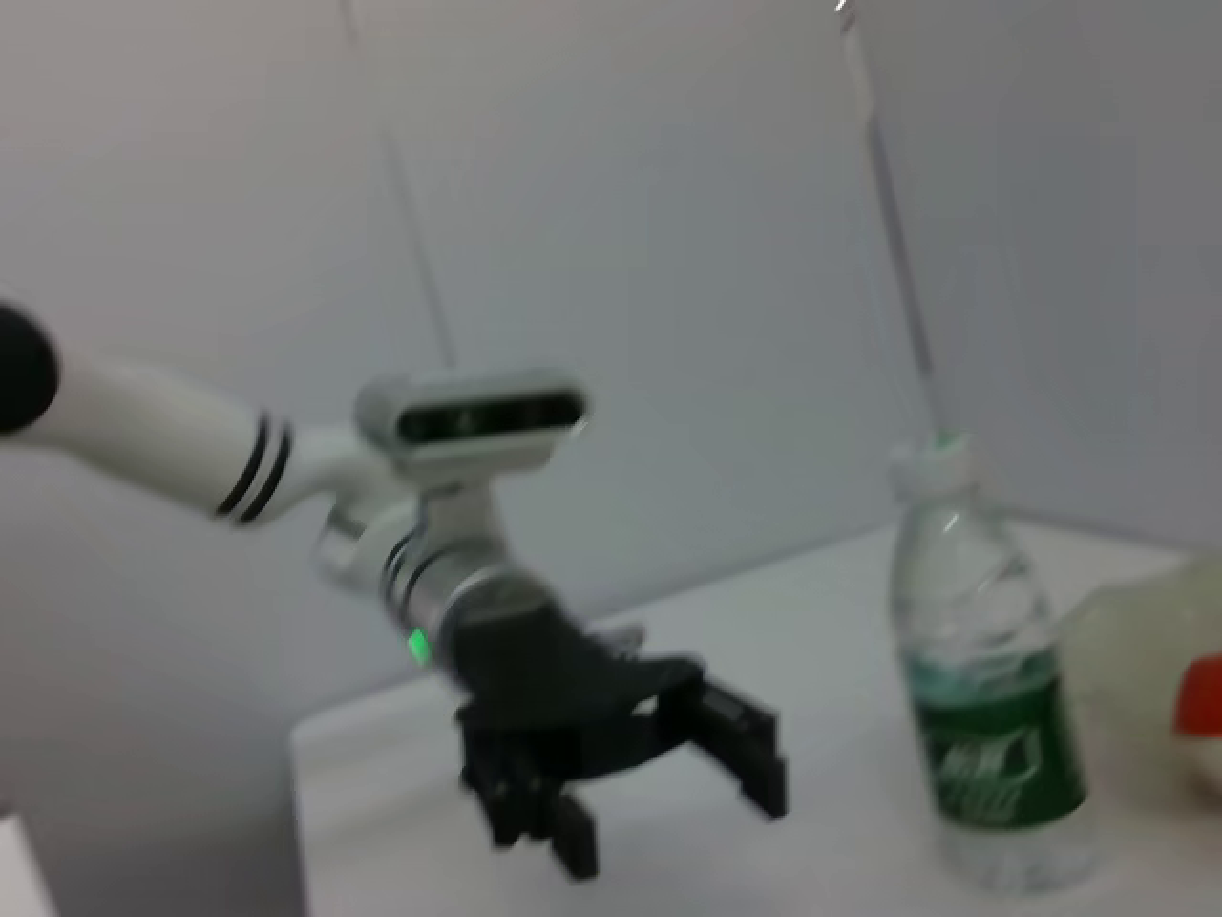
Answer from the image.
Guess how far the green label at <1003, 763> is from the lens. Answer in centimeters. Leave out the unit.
43.3
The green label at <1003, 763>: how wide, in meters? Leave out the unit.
0.054
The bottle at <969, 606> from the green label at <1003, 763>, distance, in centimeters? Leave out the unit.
5.9
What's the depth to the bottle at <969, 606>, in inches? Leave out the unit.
17.0
